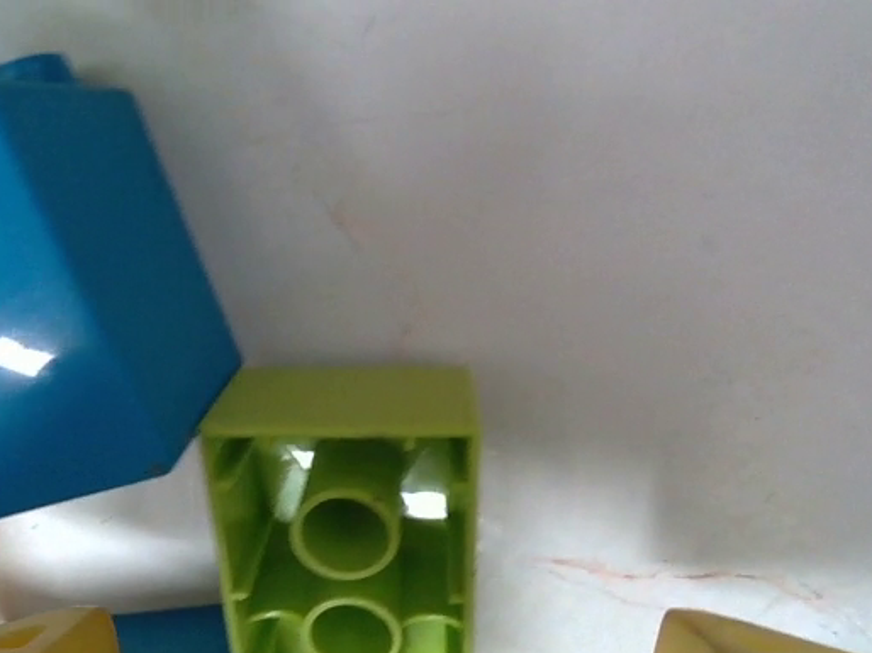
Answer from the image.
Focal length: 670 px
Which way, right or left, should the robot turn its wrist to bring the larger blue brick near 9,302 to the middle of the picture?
Left
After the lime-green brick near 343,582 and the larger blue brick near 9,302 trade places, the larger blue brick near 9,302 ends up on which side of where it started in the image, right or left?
Right
